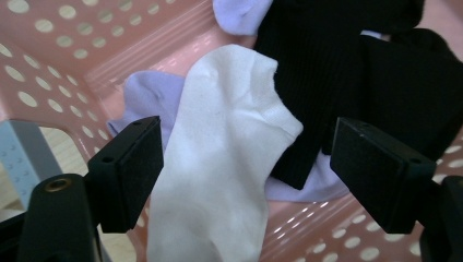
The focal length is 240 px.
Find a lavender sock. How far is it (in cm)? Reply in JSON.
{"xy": [153, 88], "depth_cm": 17.1}
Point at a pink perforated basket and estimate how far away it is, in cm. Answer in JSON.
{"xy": [75, 44], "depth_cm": 15.5}
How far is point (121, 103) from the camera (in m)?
0.178
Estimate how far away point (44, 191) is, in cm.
6.3
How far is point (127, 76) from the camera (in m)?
0.181
